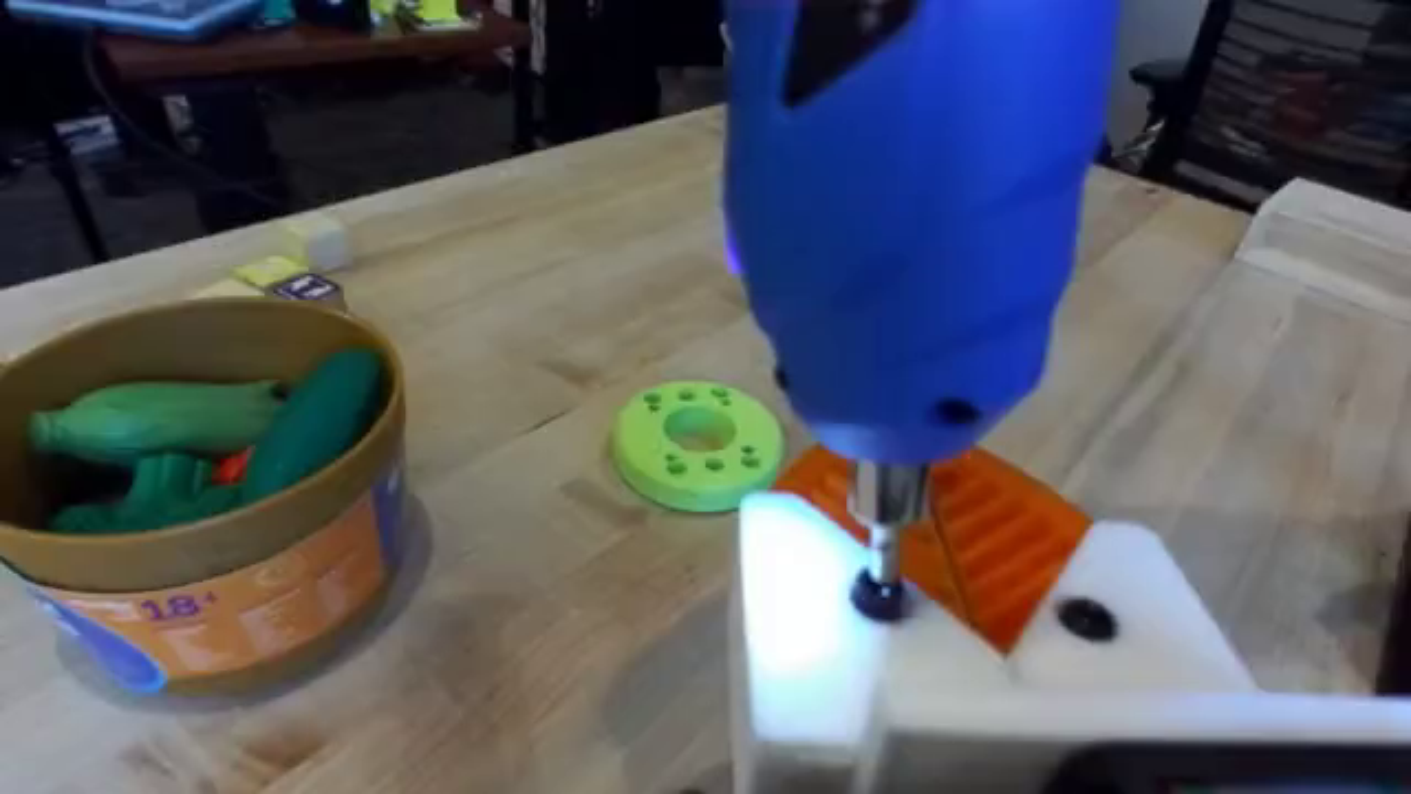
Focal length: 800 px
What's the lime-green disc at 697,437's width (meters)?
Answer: 0.088 m.
